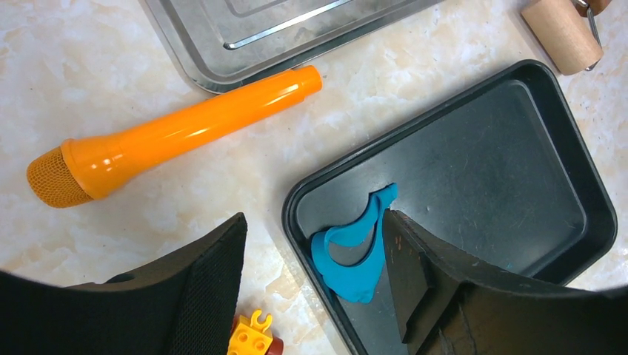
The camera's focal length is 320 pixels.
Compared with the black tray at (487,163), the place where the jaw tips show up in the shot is lower.
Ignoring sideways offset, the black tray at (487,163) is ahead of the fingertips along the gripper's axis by 16 cm.
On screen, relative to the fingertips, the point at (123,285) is lower.
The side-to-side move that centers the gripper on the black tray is 19 cm to the right.
